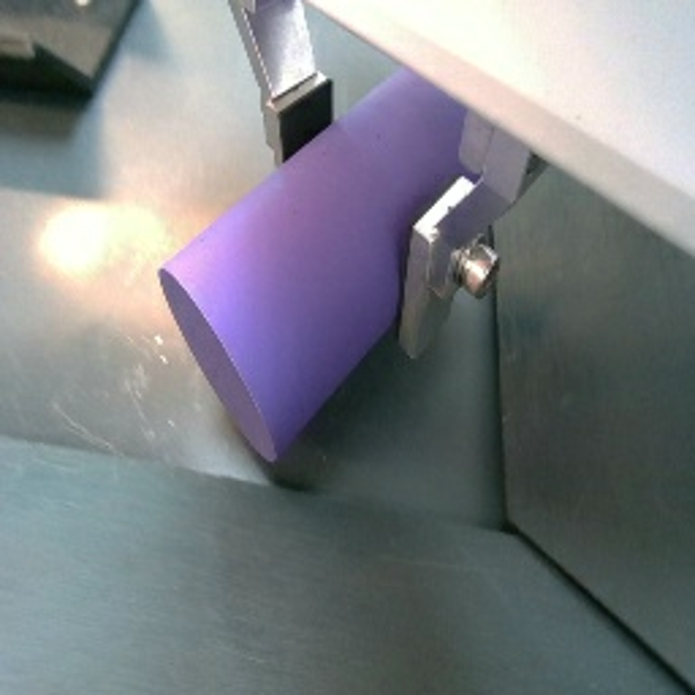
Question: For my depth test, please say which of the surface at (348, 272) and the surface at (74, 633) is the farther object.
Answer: the surface at (348, 272)

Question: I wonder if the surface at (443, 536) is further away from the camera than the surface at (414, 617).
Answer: yes

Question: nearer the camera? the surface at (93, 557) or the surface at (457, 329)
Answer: the surface at (93, 557)

